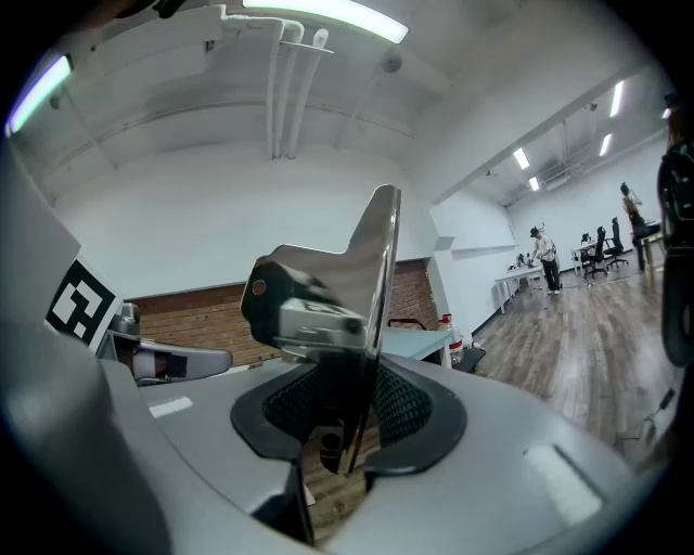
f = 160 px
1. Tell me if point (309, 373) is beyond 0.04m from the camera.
Yes.
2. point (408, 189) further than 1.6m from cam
Yes.
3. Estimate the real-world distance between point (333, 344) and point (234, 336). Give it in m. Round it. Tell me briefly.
Close to 1.44m.
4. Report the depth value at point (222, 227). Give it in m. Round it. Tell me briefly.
Maybe 1.13m.
